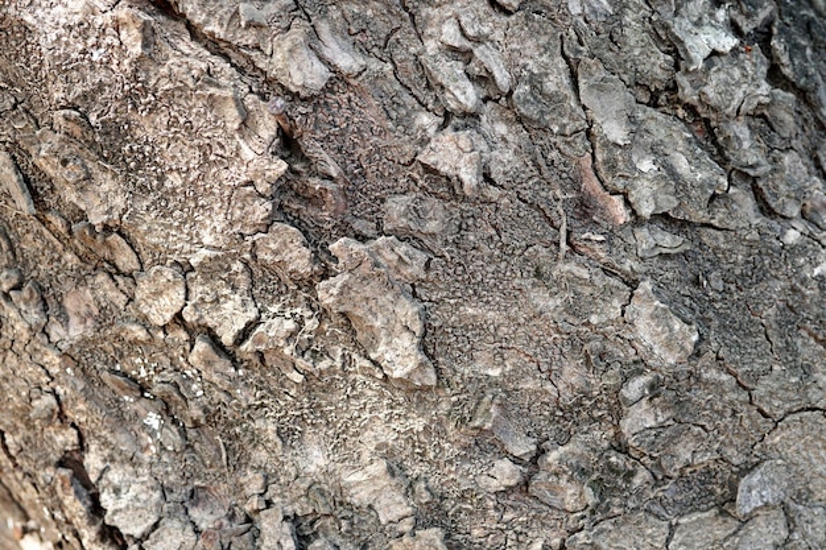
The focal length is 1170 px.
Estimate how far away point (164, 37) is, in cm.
39.2
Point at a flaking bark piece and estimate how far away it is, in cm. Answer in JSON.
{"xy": [379, 313], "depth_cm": 40.2}
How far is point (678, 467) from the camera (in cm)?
41.9
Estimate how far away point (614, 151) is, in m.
0.406
